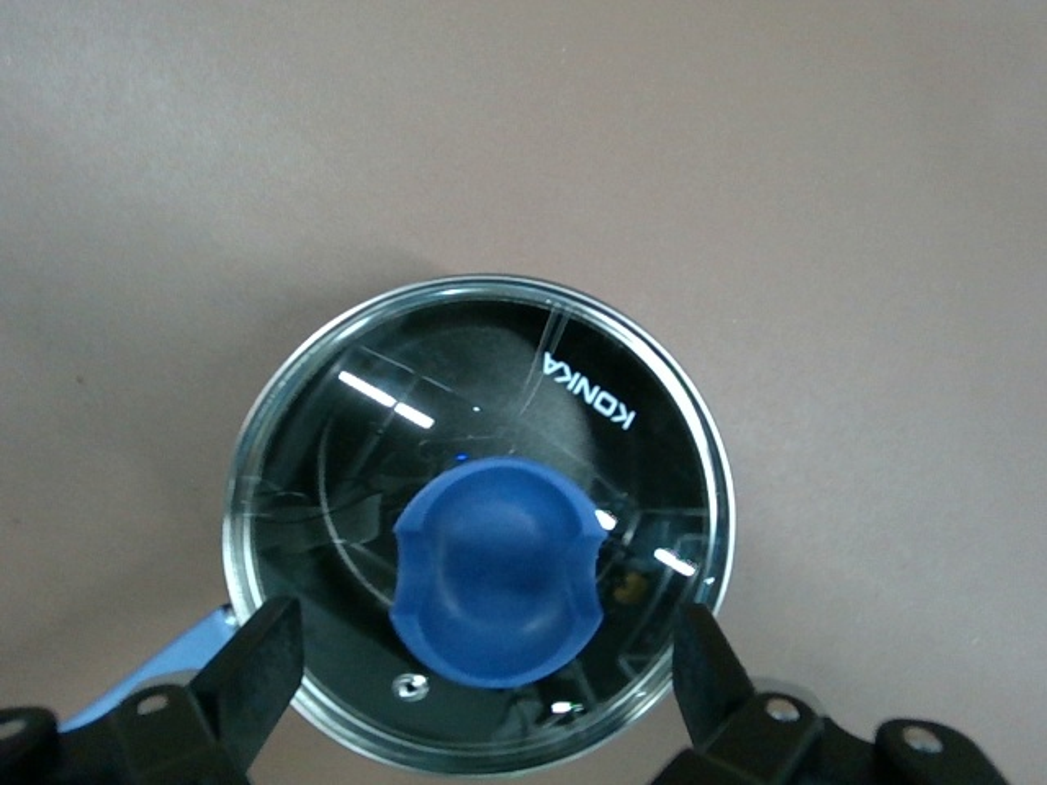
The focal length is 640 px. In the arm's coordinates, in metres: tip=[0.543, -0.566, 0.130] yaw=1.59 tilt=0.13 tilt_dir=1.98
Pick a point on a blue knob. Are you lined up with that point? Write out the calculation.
Blue knob: at (491, 574)
Spot straight below the gripper: (488, 634)
Offset right in the image ≈ 0.001 m
Offset up in the image ≈ 0.015 m
Image right, in the arm's axes = (cos(yaw), sin(yaw)) = (cos(1.59), sin(1.59)) = (-0.019, 1.000)
Image up, in the arm's axes = (-sin(yaw), cos(yaw)) = (-1.000, -0.019)
Move = offset right · image right + offset up · image up = 0.001 · (-0.019, 1.000) + 0.015 · (-1.000, -0.019) = (-0.015, 0.001) m
Target = tip + move = (0.543, -0.566) + (-0.015, 0.001) = (0.528, -0.565) m
Length of the move = √((-0.015)² + 0.001²) = 0.015 m
Lined up (within 0.02 m)? 0.015 < 0.02, so yes
